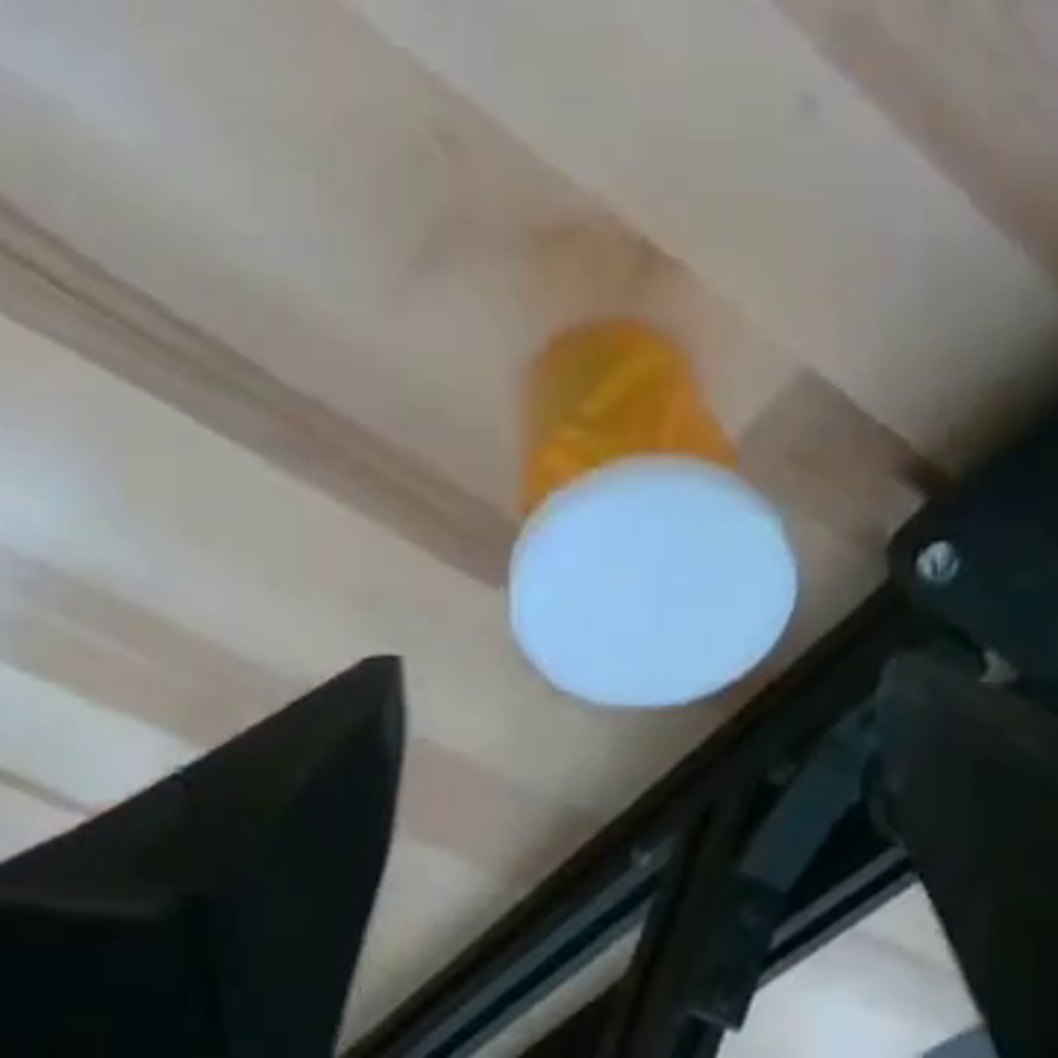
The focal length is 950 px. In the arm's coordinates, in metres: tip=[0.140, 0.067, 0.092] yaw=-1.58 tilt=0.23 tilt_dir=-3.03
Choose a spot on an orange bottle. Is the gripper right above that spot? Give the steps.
Orange bottle: at (633, 506)
Going straight down, the gripper lands at: (621, 503)
Offset right in the picture: about 0.002 m
Offset up in the picture: about -0.001 m
Picture right, in the arm's axes = (cos(yaw), sin(yaw)) = (cos(-1.58), sin(-1.58)) = (-0.009, -1.000)
Picture up, in the arm's axes = (-sin(yaw), cos(yaw)) = (1.000, -0.009)
Move = offset right * picture right + offset up * picture up = 0.002 * (-0.009, -1.000) + (-0.001) * (1.000, -0.009) = (-0.001, -0.002) m
Target = tip + move = (0.140, 0.067) + (-0.001, -0.002) = (0.139, 0.065) m
Length of the move = sqrt((-0.001)^2 + (-0.002)^2) = 0.002 m
Lined up (within 0.02 m)? 0.002 < 0.02, so yes
